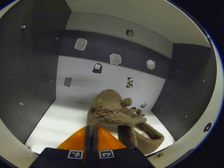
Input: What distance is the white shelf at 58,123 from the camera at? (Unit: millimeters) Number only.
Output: 209
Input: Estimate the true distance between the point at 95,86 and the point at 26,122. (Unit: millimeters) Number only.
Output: 282
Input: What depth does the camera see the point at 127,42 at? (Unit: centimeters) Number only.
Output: 31.2
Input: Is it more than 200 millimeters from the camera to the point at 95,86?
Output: Yes.
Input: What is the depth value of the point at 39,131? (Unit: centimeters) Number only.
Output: 14.3
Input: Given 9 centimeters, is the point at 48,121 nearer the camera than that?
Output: No.
